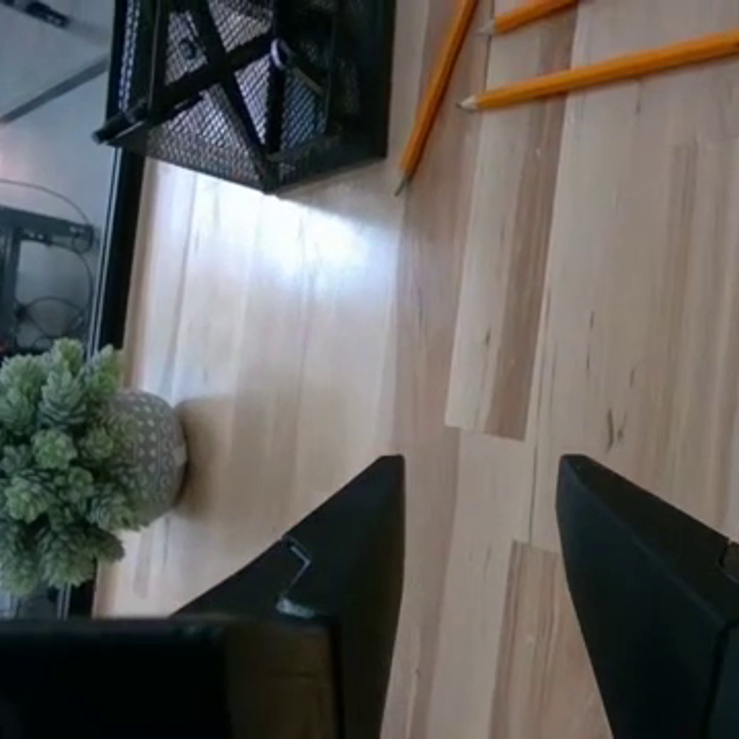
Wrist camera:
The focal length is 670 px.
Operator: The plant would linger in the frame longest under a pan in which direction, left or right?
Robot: left
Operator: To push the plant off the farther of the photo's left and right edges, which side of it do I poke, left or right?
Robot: left
